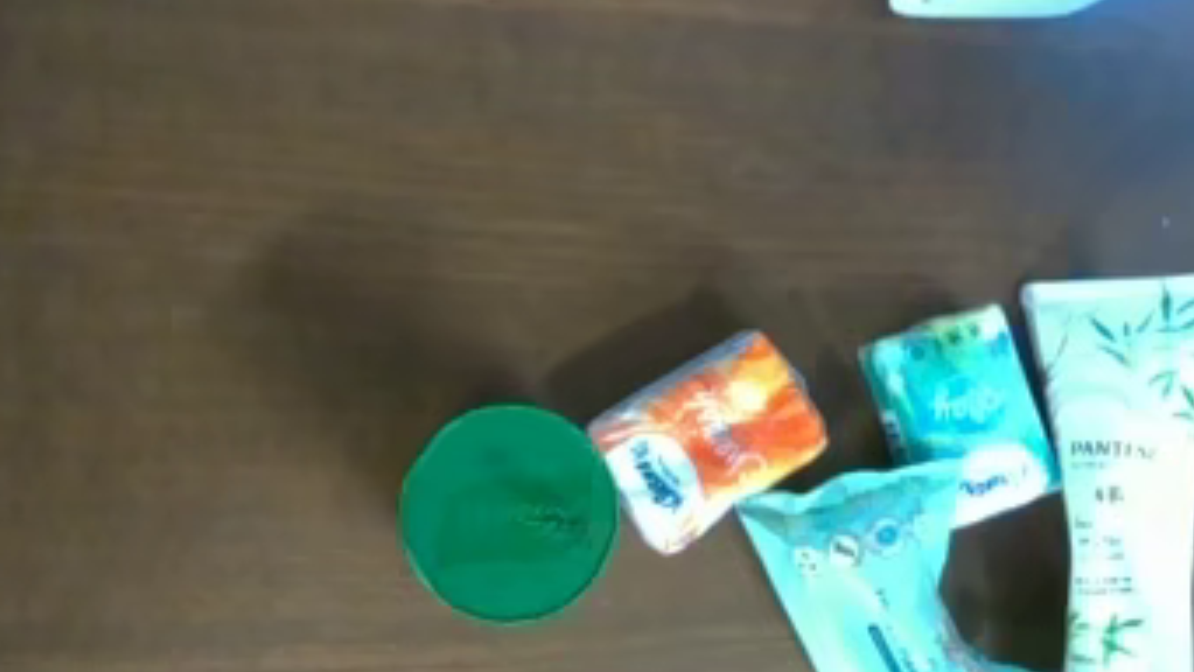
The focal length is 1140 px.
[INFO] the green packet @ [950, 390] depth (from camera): 417 mm.
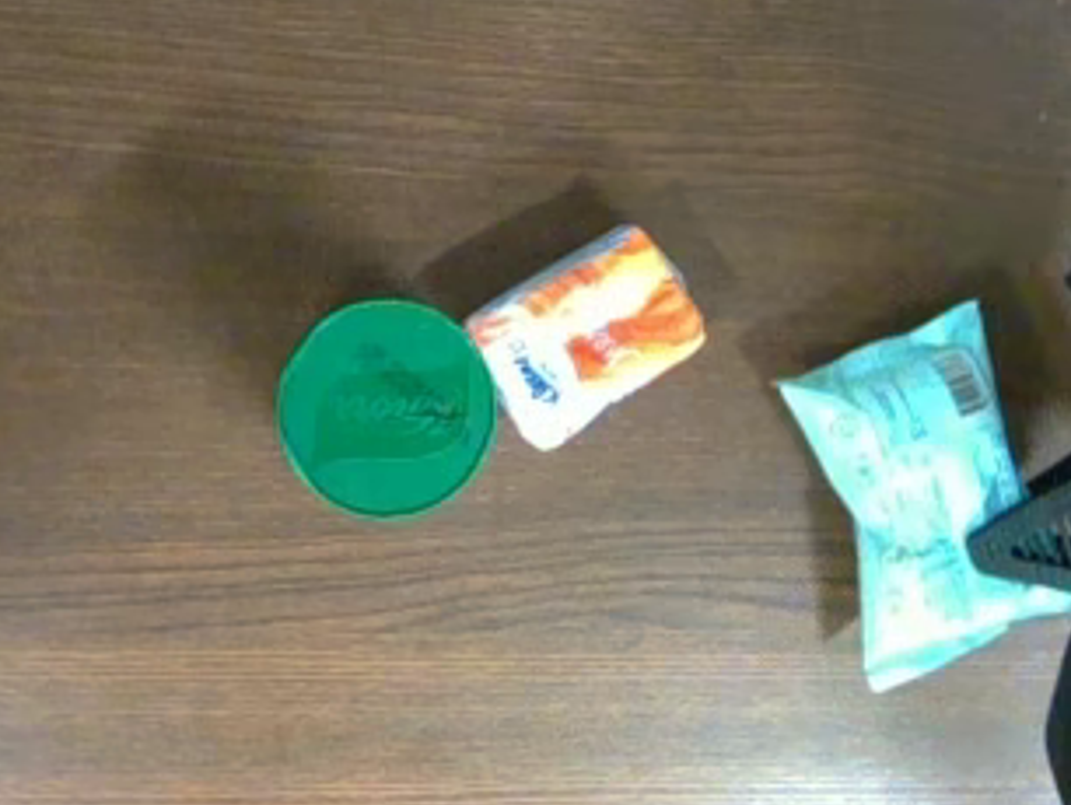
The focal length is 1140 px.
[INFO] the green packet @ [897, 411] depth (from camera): 415 mm.
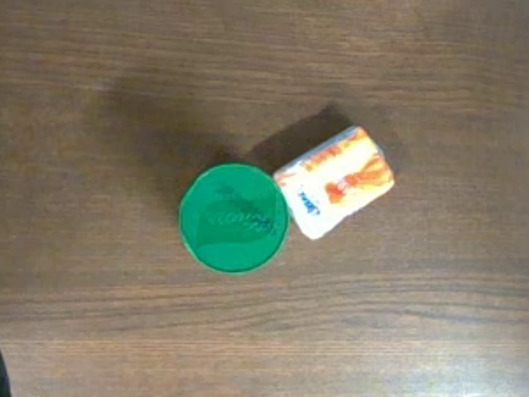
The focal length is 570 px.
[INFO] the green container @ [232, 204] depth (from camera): 340 mm.
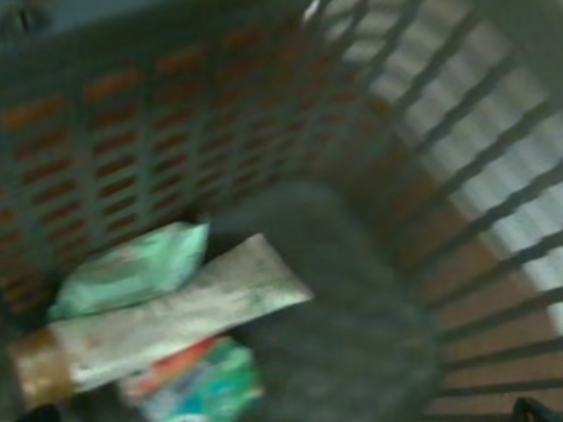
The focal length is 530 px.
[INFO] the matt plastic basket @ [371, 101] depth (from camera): 392 mm.
